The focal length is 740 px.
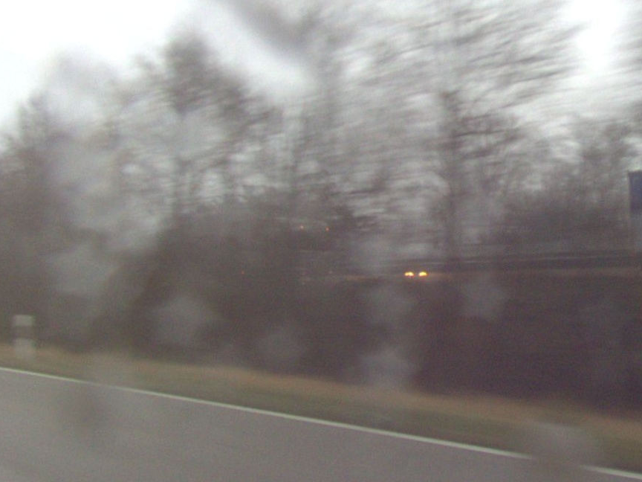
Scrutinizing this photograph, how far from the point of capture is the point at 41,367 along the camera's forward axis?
1516 cm

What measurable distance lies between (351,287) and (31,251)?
1725cm

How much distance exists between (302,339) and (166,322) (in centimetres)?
397

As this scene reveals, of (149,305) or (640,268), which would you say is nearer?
(640,268)

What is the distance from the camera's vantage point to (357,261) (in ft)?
55.5

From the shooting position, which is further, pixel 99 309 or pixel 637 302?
pixel 99 309

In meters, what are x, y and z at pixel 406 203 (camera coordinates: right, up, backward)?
(1.81, 0.76, -15.31)

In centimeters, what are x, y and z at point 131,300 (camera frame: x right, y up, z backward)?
(-525, -166, -2207)

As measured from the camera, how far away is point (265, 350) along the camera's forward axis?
1640 cm

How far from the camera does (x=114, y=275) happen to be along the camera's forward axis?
22703mm

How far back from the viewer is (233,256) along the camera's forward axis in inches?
762

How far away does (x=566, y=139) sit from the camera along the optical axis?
15.5m

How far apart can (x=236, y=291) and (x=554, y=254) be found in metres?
7.48

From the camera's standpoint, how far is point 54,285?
2586cm

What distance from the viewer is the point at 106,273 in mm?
23744

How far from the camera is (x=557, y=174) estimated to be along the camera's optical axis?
56.1 feet

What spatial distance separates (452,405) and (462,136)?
583cm

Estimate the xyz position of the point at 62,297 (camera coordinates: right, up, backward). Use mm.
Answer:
(-7624, -1681, -23671)

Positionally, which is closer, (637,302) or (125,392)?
(637,302)

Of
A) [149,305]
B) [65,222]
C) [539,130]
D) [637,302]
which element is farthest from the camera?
[65,222]

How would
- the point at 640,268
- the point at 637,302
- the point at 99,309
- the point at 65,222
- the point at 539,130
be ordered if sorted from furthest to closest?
1. the point at 65,222
2. the point at 99,309
3. the point at 539,130
4. the point at 640,268
5. the point at 637,302

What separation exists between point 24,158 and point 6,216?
3.27 metres

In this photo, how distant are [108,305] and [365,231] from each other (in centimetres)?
886
